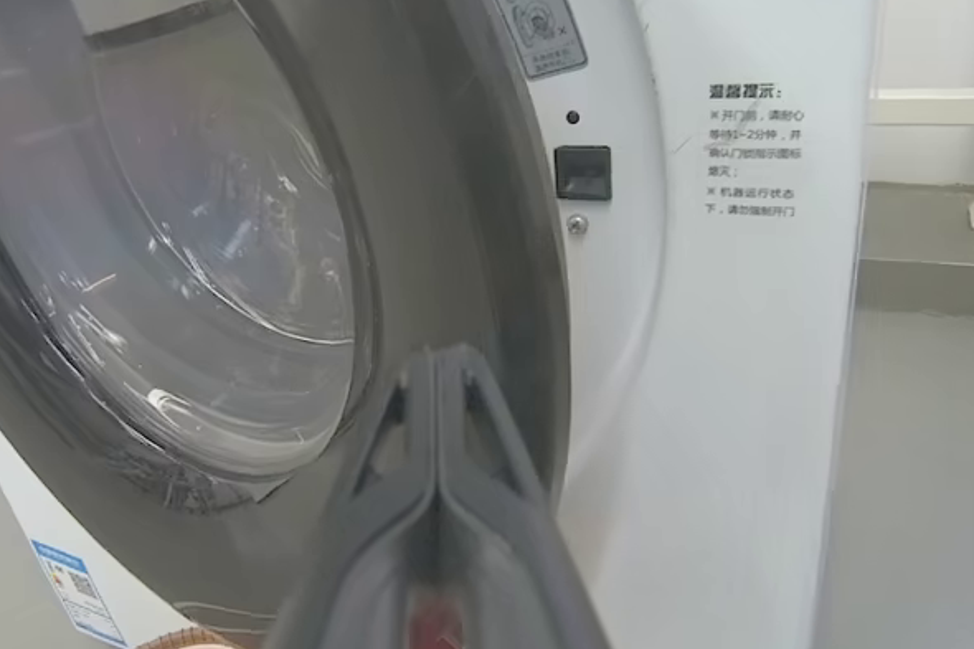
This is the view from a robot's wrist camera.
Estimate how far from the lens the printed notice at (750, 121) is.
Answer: About 0.270 m
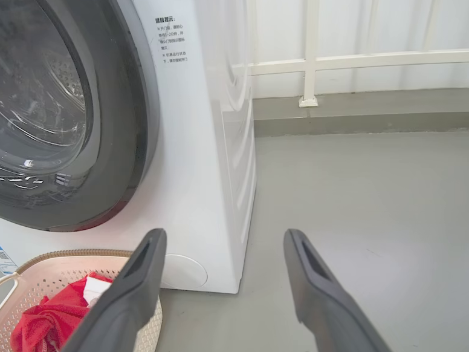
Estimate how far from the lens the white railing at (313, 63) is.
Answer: About 1.161 m
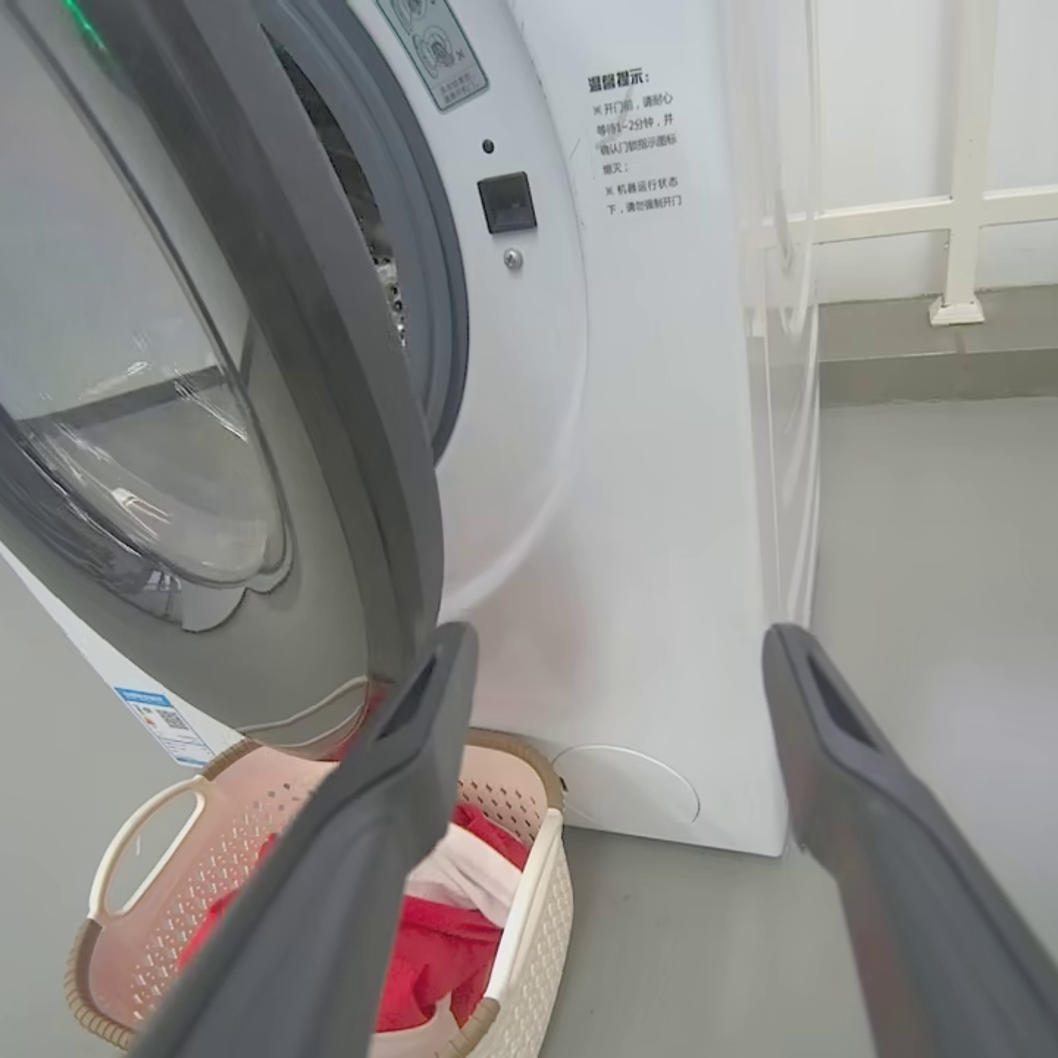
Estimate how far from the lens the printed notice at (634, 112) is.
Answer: About 0.259 m
